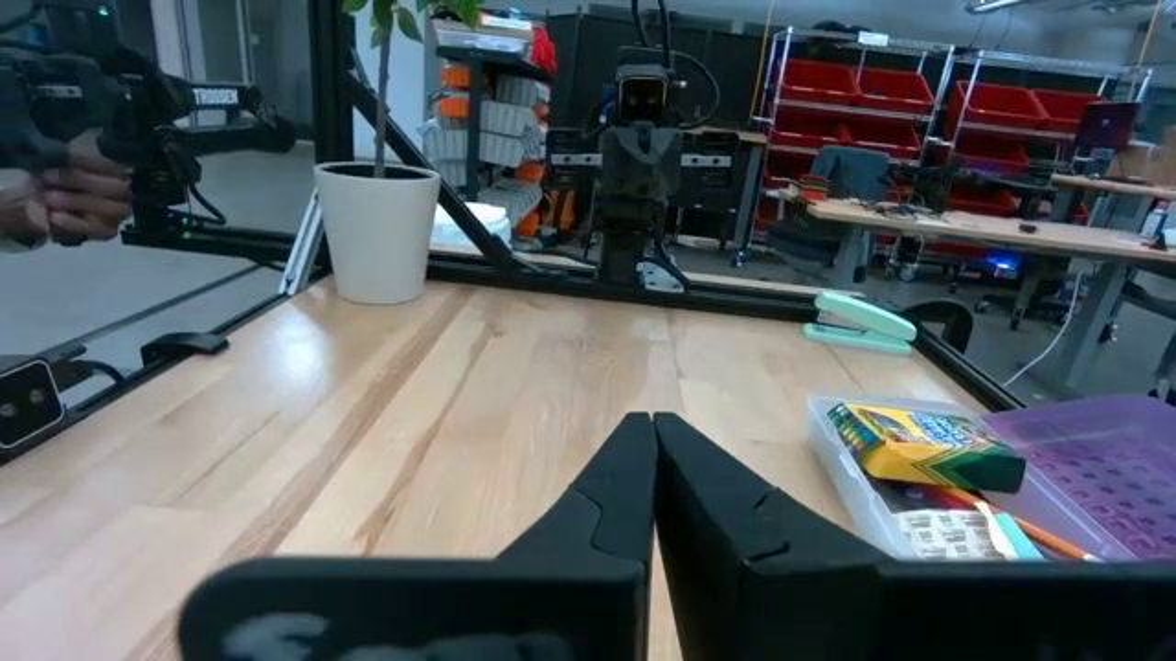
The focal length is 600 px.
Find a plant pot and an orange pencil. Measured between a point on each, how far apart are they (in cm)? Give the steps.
Plant pot: at (377, 210), depth: about 60.2 cm
Orange pencil: at (1039, 533), depth: about 34.9 cm
Difference in the image plane: about 54.0 cm
Depth difference = 60.2 - 34.9 = 25.3 cm
Straight-line distance = sqrt(difference in the image plane^2 + depth difference^2) = sqrt(54.0^2 + 25.3^2) = 59.6 cm
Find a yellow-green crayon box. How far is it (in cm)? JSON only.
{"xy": [912, 447], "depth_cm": 38.8}
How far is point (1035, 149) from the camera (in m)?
3.918
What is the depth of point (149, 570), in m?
0.285
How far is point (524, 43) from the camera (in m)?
2.529
